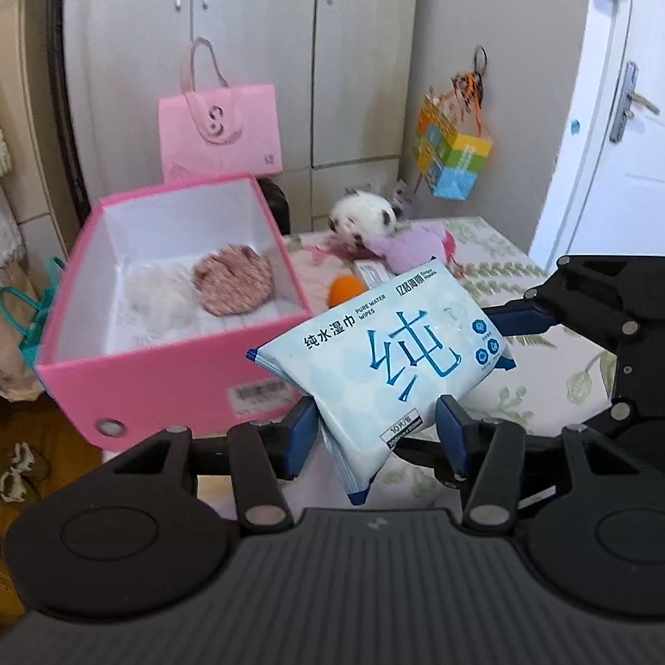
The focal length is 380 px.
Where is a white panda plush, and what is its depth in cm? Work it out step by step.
Location: (360, 216)
Endpoints: (340, 240), (384, 199)
Apparent size = sqrt((384 - 340)^2 + (240 - 199)^2) = 60 px
Physical size: about 7.4 cm
Depth = focal length * physical size / apparent size = 380 * 7.4 / 60 = 46.9 cm
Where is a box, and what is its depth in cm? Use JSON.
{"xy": [451, 155], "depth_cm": 87.8}
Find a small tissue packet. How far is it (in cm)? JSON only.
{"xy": [374, 361], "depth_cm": 16.3}
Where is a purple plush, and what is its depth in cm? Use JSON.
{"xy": [405, 250], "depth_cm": 43.0}
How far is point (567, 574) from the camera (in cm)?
4.3
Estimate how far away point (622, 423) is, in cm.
11.1
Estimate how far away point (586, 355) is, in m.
0.396
